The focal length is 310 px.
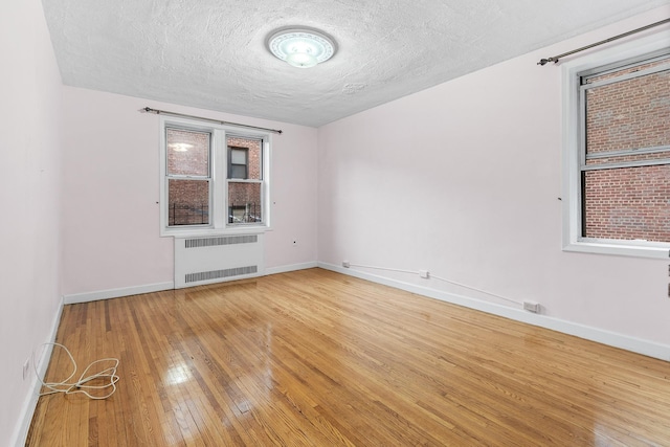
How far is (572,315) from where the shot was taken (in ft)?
9.56

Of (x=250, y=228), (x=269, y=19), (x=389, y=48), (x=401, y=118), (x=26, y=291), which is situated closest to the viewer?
(x=26, y=291)

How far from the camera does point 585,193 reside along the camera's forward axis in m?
2.97

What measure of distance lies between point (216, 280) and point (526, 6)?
501 centimetres

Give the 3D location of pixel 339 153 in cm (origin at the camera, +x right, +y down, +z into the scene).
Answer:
(9, -129, 566)

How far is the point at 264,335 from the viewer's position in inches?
115

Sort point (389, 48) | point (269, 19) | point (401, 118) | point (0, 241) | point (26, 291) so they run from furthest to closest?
point (401, 118), point (389, 48), point (269, 19), point (26, 291), point (0, 241)

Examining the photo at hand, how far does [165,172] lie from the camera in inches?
183

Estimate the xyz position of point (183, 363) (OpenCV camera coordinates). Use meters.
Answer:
(-1.18, 1.09, 2.40)

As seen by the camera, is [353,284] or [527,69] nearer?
[527,69]

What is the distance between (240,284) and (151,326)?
1.79m

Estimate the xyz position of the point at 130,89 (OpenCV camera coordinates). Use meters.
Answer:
(-2.67, -1.75, 4.03)

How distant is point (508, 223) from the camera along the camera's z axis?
11.0 feet

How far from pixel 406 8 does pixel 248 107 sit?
3058 millimetres

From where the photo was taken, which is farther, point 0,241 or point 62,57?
point 62,57

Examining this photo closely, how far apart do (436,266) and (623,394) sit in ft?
7.25

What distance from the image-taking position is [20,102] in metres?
1.75

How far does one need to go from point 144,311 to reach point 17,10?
2.98m

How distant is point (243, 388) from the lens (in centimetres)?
206

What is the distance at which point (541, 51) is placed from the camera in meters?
3.05

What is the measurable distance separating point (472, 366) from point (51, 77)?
4.53 meters

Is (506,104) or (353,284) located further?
(353,284)

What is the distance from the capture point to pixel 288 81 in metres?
3.84
